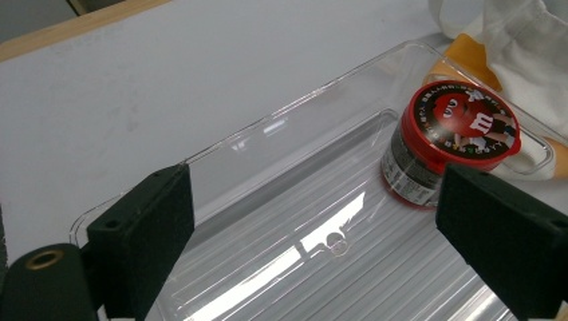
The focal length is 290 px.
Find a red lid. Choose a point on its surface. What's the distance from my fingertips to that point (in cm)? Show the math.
Where the fingertips would meet: pixel (308, 179), depth: about 11.4 cm
Red lid: pixel (458, 123), depth: about 17.0 cm
Forward = object depth - fingertip depth = 17.0 - 11.4 = 5.6 cm
Right of the fingertips: about 9.3 cm
Down from the fingertips: about -2.9 cm
Total distance = sqrt(forward^2 + right^2 + down^2) = sqrt(5.6^2 + 9.3^2 + (-2.9)^2) = 11.2 cm
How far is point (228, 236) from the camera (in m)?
0.221
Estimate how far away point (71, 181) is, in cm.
25.2
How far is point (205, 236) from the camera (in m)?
0.222
